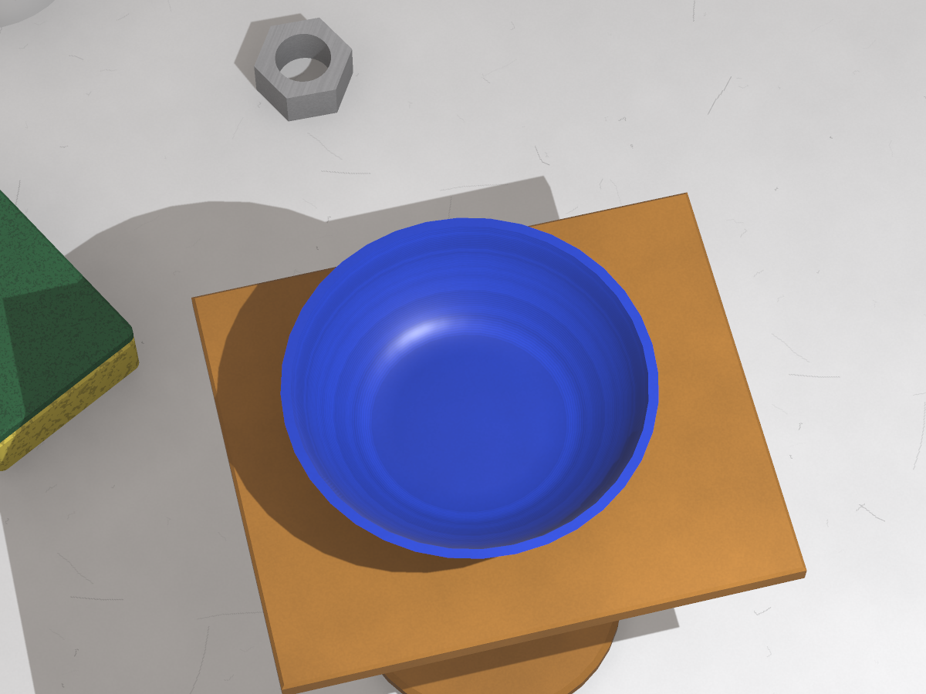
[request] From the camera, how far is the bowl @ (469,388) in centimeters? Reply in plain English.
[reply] In this image, the depth of the bowl @ (469,388) is roughly 93.6 cm.
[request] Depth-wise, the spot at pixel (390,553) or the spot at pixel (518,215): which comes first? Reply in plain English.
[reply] When the spot at pixel (390,553) and the spot at pixel (518,215) are compared by distance to the camera, the closer is the spot at pixel (390,553).
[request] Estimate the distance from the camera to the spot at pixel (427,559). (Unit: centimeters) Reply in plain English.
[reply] From the viewpoint of this photo, the spot at pixel (427,559) is 91.5 cm away.
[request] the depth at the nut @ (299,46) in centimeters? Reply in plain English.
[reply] In this image, the depth of the nut @ (299,46) is roughly 114.6 cm.
